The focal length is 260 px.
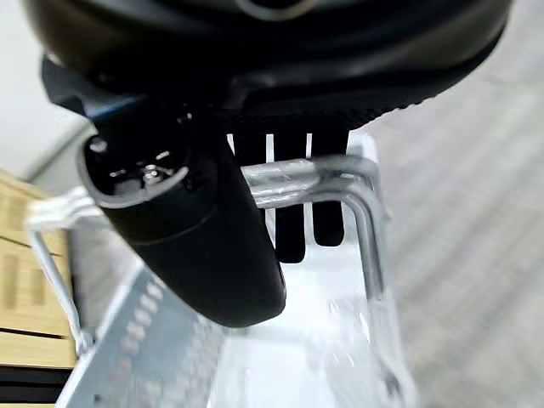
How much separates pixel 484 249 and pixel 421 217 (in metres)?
0.145

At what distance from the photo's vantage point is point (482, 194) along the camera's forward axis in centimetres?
62.4

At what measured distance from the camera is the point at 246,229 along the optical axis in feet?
0.214

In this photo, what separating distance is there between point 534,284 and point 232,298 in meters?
0.694

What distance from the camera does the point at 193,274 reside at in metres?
0.065

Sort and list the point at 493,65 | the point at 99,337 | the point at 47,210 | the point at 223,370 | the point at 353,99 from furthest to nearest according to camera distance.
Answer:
the point at 493,65 → the point at 223,370 → the point at 99,337 → the point at 47,210 → the point at 353,99

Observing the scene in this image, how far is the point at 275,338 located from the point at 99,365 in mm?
209

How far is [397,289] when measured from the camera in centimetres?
60.6

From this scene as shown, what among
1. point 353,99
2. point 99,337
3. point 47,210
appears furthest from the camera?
point 99,337

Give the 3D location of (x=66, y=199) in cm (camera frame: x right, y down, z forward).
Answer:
(-12.7, -0.7, 16.1)

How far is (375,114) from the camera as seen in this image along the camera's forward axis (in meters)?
0.063

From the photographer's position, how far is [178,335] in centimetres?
28.1

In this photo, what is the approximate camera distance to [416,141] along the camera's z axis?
0.770m

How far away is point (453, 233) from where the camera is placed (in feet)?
2.003

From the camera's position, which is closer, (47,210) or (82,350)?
(47,210)

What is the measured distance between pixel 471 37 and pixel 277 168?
64 mm

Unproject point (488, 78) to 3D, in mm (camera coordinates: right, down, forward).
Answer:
(648, -396, 764)

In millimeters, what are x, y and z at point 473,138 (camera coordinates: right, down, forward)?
(551, -199, 699)

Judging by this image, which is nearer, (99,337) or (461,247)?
(99,337)

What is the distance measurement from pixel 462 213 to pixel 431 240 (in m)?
0.098

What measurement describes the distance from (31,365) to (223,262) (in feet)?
3.392

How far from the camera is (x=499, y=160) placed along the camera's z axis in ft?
2.112

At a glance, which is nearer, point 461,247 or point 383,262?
point 383,262
